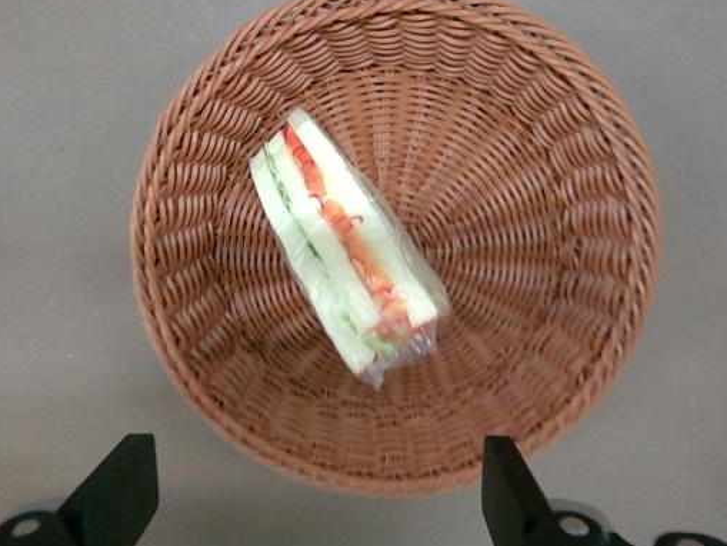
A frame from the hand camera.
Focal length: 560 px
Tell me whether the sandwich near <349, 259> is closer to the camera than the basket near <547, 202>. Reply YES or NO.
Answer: YES.
